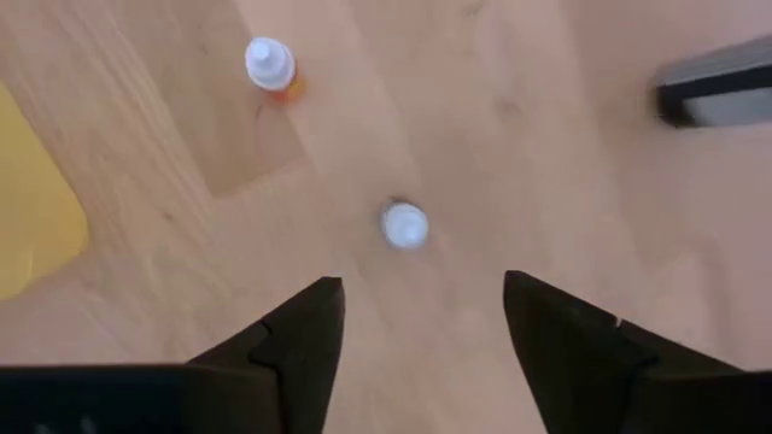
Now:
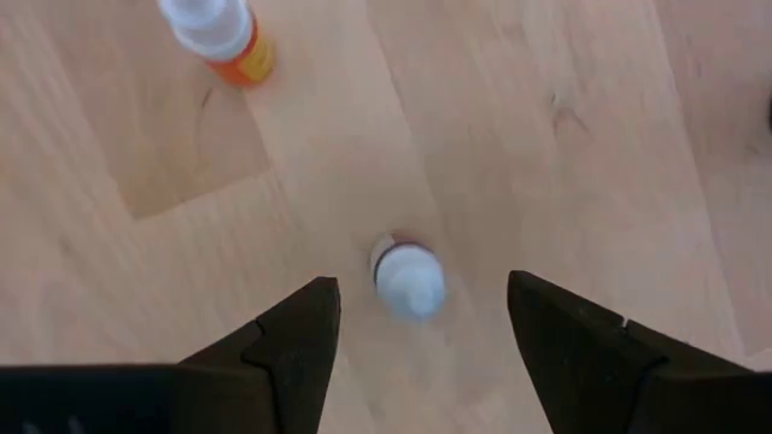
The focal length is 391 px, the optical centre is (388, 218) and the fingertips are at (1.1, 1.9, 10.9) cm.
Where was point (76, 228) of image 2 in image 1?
[174, 205]
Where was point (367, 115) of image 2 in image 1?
[370, 117]
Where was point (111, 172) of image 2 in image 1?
[196, 166]
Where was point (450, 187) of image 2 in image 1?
[429, 163]
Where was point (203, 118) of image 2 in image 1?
[257, 124]
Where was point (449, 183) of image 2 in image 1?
[428, 161]
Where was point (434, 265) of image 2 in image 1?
[419, 214]
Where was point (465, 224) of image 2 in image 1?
[440, 189]
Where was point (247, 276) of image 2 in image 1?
[294, 234]
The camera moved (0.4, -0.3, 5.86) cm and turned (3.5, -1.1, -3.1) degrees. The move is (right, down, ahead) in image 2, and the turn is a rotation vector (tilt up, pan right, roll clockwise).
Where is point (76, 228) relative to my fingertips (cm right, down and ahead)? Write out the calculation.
In image 1: (174, 205)
Lens distortion: small
Corrected for the turn = (174, 205) rotated by (-3.5, 1.1, 3.1) degrees = (184, 218)
Parallax in x = 184 − 76 = 108 px
Pixels from centre = 184 − 388 = -204 px
Depth = (focal length × move right − pixels from centre × move ahead) / parallax = (391 × 0.4 − (-204) × 5.86) / 108 = (156.4 − (-1195.44)) / 108 = 1351.84 / 108 = 12.5 cm
Right of the camera = (x − centre x) × depth / focal length = (76 − 388) × 12.5 / 391 = -10.0 cm
Down from the camera = (y − centre y) × depth / focal length = (228 − 218) × 12.5 / 391 = 0.3 cm
Offset = (right, down, depth) − fingertips = (-10.0, 0.3, 12.5) − (1.1, 1.9, 10.9) = (-11.1, -1.6, 1.6) cm
Is that point where the fingertips would close? no
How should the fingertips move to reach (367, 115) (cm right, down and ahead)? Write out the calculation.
In image 1: (370, 117)
Lens distortion: small
Corrected for the turn = (370, 117) rotated by (-3.5, 1.1, 3.1) degrees = (382, 142)
Parallax in y = 142 − 115 = 27 px
Pixels from centre = 142 − 218 = -76 px
Depth = (focal length × move down − pixels from centre × move ahead) / parallax = (391 × (-0.3) − (-76) × 5.86) / 27 = (-117.3 − (-445.36)) / 27 = 328.06 / 27 = 12.2 cm
Right of the camera = (x − centre x) × depth / focal length = (367 − 388) × 12.2 / 391 = -0.7 cm
Down from the camera = (y − centre y) × depth / focal length = (115 − 218) × 12.2 / 391 = -3.2 cm
Offset = (right, down, depth) − fingertips = (-0.7, -3.2, 12.2) − (1.1, 1.9, 10.9) = (-1.8, -5.1, 1.3) cm
Is that point where the fingertips would close? no
